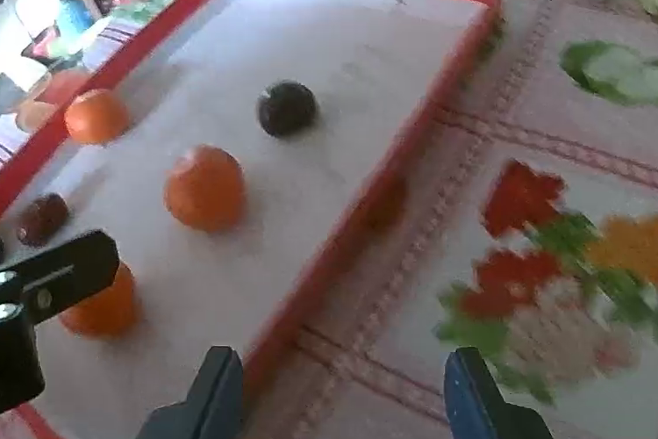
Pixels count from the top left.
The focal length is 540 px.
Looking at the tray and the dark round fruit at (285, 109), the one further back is the tray.
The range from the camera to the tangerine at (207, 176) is 8.5 in.
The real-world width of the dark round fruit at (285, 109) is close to 1.1 in.
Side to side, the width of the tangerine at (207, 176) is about 1.3 in.
